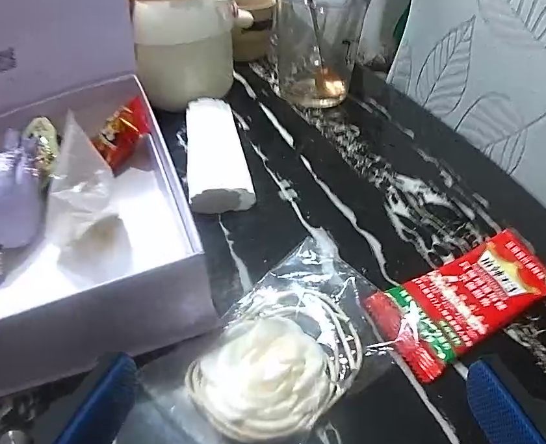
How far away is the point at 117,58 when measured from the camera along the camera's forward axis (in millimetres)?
297

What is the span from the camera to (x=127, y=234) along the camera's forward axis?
0.252 meters

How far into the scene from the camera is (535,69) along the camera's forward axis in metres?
0.326

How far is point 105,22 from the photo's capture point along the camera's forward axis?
0.277 metres

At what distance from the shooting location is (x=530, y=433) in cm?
6.5

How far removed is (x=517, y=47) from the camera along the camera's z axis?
1.104ft

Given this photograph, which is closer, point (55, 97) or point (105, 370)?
point (105, 370)

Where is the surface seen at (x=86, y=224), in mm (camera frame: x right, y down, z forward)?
(-104, 1, 205)

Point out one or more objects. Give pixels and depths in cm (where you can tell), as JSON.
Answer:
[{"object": "coiled white cord", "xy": [268, 378]}, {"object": "red sachet", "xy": [463, 300], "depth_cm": 20.7}, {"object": "cream jar", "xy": [184, 39], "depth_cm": 31.1}, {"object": "purple pouch", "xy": [4, 196], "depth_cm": 20.8}, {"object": "white roll", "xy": [216, 158], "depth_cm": 28.3}, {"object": "spoon", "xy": [319, 54], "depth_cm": 34.5}]

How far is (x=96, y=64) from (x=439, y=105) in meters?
0.368

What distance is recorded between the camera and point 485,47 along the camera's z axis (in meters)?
0.365

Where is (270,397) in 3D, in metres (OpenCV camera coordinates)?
(-0.002, 0.076, 0.161)

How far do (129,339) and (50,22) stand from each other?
0.256 metres

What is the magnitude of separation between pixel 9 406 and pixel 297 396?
156mm

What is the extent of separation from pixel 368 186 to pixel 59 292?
9.04 inches

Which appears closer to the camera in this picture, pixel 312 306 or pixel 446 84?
pixel 312 306

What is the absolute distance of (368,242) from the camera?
10.02 inches

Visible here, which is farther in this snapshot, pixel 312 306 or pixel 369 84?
pixel 369 84
